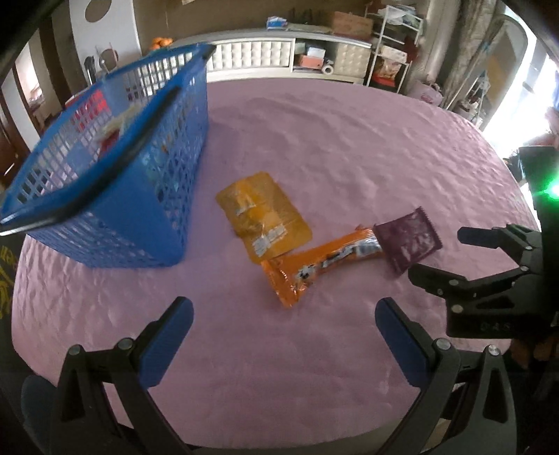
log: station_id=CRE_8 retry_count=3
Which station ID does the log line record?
The log line records the station ID CRE_8.

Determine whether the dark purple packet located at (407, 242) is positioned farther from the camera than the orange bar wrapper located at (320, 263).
yep

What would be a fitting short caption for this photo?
Snack packets beside a blue bin

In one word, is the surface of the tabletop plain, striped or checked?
Plain

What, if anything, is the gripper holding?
The gripper isn't holding anything.

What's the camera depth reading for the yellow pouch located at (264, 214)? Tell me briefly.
Roughly 19.1 centimeters.

